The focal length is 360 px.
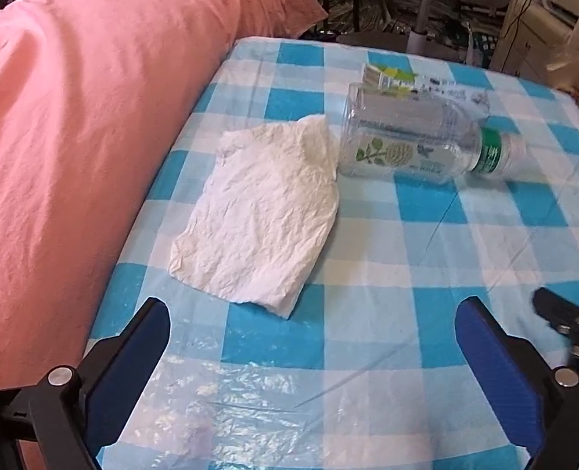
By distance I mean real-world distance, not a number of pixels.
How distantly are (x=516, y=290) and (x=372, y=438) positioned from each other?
0.145m

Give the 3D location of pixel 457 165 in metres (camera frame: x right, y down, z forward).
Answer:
(0.132, -0.053, 0.255)

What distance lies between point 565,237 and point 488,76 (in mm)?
270

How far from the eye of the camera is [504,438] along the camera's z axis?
0.153m

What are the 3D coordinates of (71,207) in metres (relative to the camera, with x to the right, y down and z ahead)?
(-0.143, -0.015, 0.203)

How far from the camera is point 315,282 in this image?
8.68 inches

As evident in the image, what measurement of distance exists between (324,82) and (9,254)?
0.337 m

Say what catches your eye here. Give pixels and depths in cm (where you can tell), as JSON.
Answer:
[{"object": "small drink carton", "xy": [395, 77], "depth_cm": 30.2}, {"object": "crumpled white tissue", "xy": [258, 219], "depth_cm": 22.6}, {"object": "empty clear plastic bottle", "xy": [418, 144]}, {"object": "blue-checked tablecloth", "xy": [371, 347], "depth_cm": 19.5}]

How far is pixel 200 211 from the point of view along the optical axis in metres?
0.245

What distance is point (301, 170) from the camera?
9.30 inches

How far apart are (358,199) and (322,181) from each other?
0.040 m

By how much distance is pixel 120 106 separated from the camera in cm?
26.0

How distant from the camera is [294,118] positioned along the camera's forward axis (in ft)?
1.048

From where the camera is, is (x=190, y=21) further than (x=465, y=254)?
Yes

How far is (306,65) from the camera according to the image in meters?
0.381

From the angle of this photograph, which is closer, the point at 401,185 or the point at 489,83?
the point at 401,185

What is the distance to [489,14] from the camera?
119.4 cm

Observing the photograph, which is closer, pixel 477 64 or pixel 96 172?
pixel 96 172
